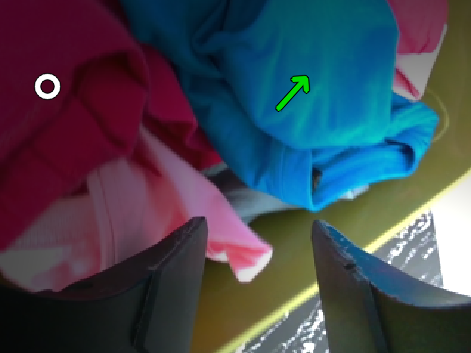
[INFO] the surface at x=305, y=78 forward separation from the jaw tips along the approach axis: 0.075m
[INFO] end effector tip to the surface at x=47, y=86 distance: 0.095m
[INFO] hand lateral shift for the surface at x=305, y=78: 0.024m to the right
